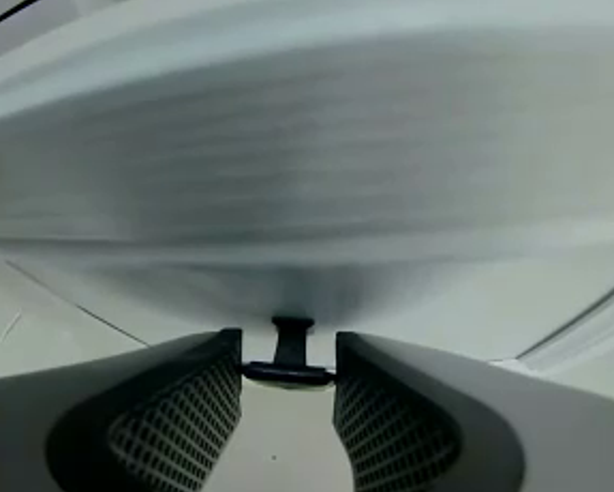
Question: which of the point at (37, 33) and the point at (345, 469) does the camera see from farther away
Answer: point at (345, 469)

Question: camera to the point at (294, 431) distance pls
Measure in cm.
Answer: 53.3

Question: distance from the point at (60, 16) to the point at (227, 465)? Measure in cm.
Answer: 65.7

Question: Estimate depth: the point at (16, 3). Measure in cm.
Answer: 14.8

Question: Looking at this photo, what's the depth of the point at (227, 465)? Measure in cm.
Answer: 52.3

